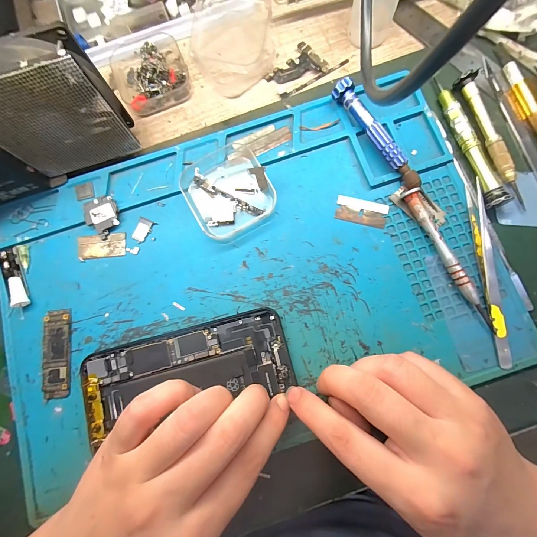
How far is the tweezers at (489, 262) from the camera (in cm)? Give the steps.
Opposite edges: (476, 177), (510, 368)
Real size parallel to the image plane ~ 14.1 cm
Size in the image = sqrt((510 - 476)**2 + (368 - 177)**2) = 194 px
Focal length ~ 270 px
Depth = focal length * real size / size in the image = 270 * 14.1 / 194 = 19.6 cm
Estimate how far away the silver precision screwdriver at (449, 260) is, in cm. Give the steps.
Opposite edges: (403, 187), (492, 330)
Real size parallel to the image plane ~ 12.4 cm
Size in the image = sqrt((492 - 403)**2 + (330 - 187)**2) = 168 px
Depth = focal length * real size / size in the image = 270 * 12.4 / 168 = 19.9 cm
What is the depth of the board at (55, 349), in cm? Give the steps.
Opposite edges: (57, 310), (55, 399)
Real size parallel to the image plane ~ 6.7 cm
Size in the image = sqrt((57 - 55)**2 + (399 - 310)**2) = 89 px
Depth = focal length * real size / size in the image = 270 * 6.7 / 89 = 20.3 cm
